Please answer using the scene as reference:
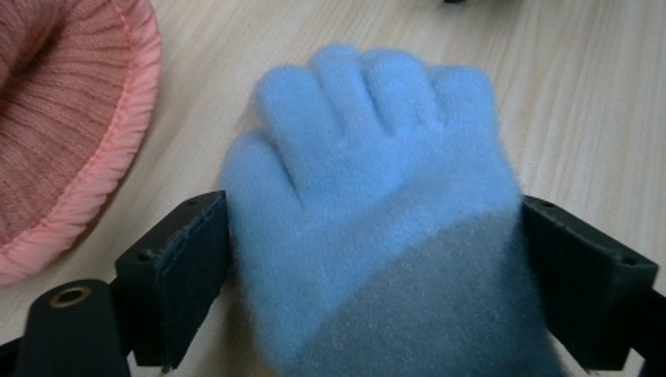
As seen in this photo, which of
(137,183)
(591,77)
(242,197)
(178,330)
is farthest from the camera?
(591,77)

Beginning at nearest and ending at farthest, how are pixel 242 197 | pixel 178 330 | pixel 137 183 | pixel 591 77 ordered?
pixel 178 330, pixel 242 197, pixel 137 183, pixel 591 77

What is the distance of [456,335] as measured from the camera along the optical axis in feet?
0.256

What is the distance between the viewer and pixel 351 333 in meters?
0.077

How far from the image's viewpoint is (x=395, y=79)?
0.099m

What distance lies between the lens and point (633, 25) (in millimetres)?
149

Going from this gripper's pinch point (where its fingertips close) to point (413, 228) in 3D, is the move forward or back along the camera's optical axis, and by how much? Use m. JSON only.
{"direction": "back", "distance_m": 0.031}

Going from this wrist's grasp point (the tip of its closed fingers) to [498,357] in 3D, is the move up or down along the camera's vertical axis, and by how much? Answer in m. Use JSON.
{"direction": "down", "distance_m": 0.031}

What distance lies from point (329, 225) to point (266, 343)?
31mm

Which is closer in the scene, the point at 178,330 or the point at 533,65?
the point at 178,330

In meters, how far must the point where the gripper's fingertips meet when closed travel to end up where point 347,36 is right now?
0.073

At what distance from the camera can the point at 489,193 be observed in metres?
0.089

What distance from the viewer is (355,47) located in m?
0.134

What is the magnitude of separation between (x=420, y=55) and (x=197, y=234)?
110 mm

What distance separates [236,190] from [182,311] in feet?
0.108

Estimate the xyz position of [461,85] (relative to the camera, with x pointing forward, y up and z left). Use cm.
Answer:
(10.6, 3.2, -4.0)

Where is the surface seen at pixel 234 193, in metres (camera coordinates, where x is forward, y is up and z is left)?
(0.090, -0.001, 0.026)

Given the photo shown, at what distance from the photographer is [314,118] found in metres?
0.093

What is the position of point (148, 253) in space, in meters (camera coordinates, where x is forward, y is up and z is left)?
(0.062, -0.012, 0.034)

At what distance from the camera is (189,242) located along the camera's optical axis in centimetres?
6.9

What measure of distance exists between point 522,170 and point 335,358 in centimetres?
9.1

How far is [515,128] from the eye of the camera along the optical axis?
0.125 meters

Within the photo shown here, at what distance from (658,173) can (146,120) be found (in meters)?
0.178

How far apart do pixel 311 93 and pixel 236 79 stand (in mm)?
44

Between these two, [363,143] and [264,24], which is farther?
[264,24]

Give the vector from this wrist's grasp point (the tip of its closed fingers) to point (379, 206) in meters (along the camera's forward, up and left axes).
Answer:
(-0.028, 0.003, -0.002)

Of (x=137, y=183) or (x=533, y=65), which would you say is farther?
(x=533, y=65)
